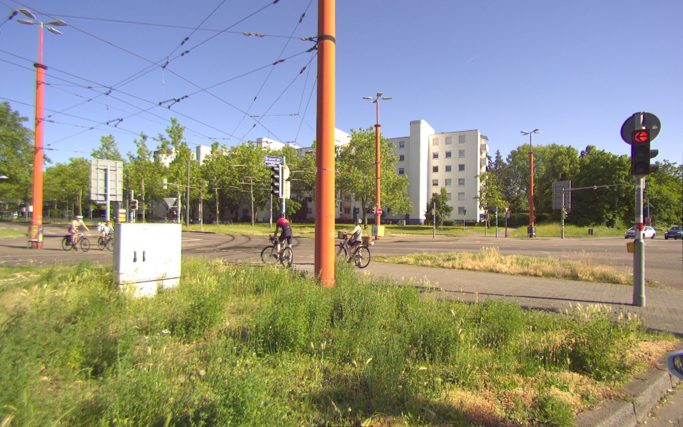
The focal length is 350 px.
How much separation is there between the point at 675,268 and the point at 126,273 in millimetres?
15282

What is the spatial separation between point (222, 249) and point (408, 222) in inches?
1979

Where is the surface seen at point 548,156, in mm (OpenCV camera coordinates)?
(45887, -12973, 78675)

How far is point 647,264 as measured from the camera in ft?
39.4

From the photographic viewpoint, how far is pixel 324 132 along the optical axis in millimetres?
7616

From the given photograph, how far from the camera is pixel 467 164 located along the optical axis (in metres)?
70.0

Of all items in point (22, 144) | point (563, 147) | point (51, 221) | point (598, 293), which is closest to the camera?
point (598, 293)

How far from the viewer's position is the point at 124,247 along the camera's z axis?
257 inches

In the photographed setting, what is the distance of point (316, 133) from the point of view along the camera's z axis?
25.4ft

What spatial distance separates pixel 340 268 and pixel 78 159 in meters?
73.4

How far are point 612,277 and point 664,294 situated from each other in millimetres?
1871

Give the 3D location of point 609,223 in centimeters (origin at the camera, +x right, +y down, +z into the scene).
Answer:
(4505, 116, 5951)

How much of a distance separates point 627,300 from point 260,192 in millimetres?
71427

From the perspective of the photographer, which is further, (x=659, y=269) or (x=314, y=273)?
(x=659, y=269)

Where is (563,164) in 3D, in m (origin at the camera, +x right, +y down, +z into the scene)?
(45.94, -10.41, 73.40)

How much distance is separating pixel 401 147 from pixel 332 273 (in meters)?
71.8

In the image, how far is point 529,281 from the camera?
28.7 ft

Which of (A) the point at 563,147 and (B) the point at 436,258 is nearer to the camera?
(B) the point at 436,258

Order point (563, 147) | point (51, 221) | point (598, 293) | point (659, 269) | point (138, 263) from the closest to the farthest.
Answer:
point (138, 263) → point (598, 293) → point (659, 269) → point (51, 221) → point (563, 147)

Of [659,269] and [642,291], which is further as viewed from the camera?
[659,269]

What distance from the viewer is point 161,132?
4475cm

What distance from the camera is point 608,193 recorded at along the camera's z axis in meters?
55.5

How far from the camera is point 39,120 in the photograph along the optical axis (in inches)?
792
